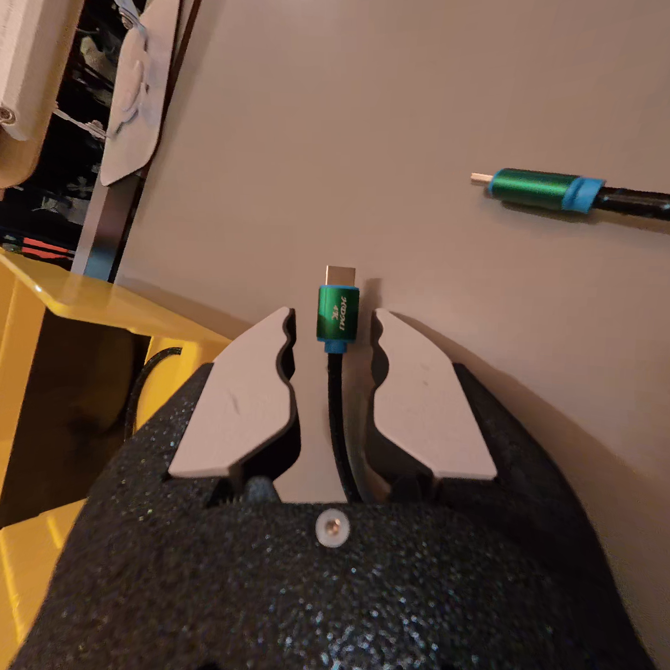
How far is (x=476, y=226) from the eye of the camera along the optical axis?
0.124 meters

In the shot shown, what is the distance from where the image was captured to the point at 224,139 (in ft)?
0.797

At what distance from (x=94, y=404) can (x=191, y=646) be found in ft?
0.924

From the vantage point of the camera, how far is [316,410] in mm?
161

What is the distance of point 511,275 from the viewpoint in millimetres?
115

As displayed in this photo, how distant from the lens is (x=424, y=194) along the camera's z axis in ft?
0.456

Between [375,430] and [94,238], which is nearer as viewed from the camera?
[375,430]

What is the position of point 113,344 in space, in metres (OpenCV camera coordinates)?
(-0.192, 0.008, 0.243)

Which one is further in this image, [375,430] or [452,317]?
[452,317]

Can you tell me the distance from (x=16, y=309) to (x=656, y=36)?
478mm

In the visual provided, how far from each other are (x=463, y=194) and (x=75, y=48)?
177.5 cm

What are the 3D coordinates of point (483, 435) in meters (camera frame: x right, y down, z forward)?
(0.037, 0.025, 0.070)

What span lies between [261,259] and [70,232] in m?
0.672

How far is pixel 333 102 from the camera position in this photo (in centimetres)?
17.8

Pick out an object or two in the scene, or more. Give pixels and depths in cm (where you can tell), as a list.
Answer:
- grey table (399,127): 15.1 cm
- loose HDMI cable (337,315)

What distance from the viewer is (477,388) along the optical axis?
0.083 meters

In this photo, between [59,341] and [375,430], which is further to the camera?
[59,341]

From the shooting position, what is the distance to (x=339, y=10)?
18.4cm
